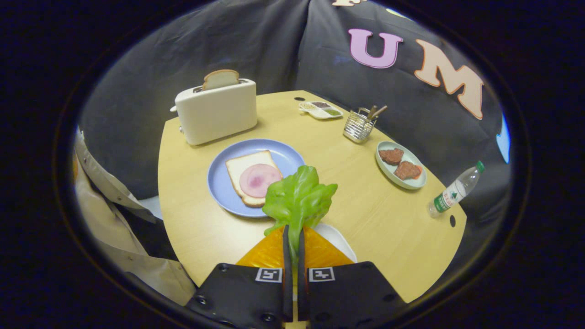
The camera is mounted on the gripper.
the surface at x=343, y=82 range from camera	62.0 centimetres
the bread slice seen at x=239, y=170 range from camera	29.2 centimetres
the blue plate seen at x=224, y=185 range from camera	27.6 centimetres
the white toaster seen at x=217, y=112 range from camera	31.7 centimetres
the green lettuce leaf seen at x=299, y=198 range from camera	15.3 centimetres
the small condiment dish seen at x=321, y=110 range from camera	56.4 centimetres
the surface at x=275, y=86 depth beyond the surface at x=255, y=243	60.9 centimetres
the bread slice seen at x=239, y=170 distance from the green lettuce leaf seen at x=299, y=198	18.7 centimetres
